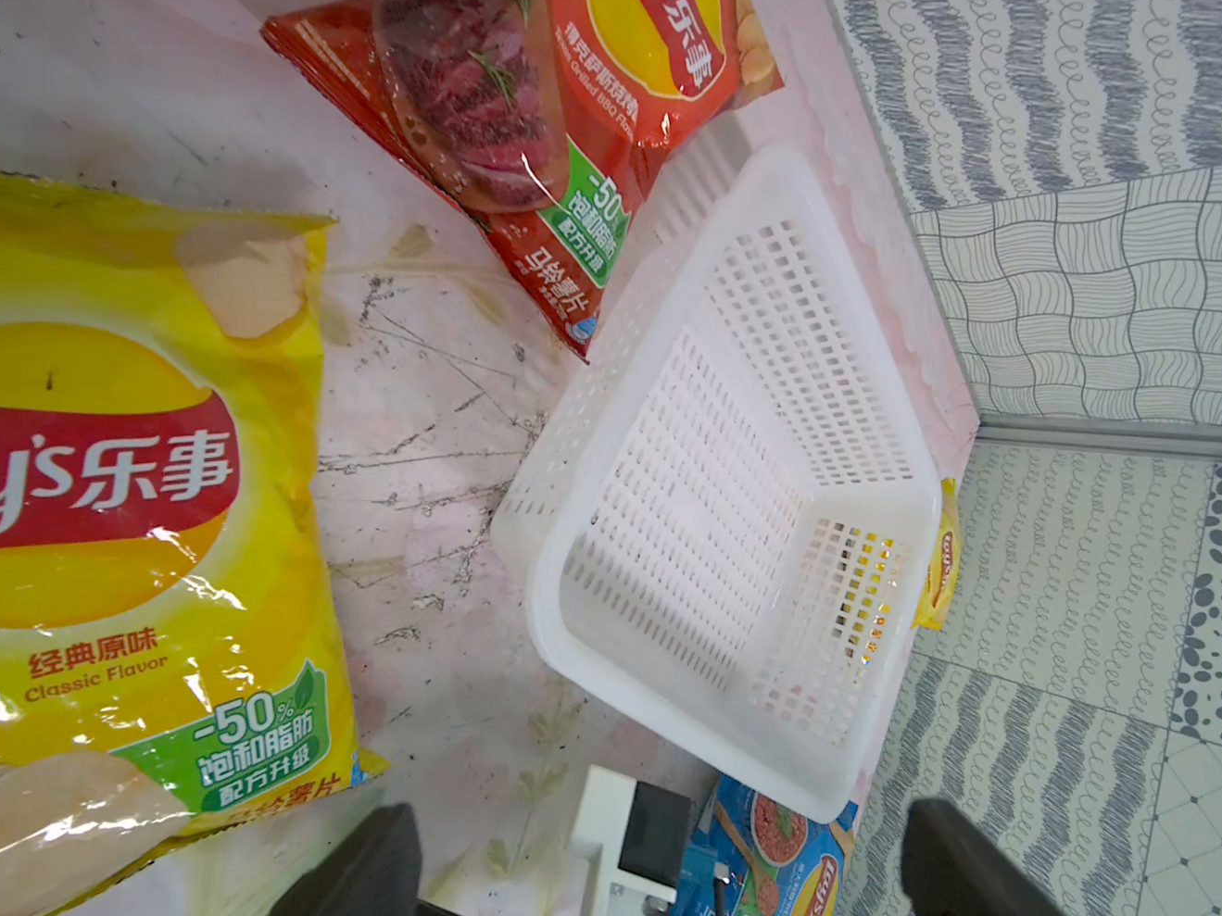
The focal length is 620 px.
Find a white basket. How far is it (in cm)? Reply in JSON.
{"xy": [718, 514], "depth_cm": 46.7}
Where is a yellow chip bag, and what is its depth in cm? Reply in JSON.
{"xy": [64, 657], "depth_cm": 16.8}
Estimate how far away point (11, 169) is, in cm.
19.4
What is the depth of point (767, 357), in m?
0.44
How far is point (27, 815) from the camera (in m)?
0.17
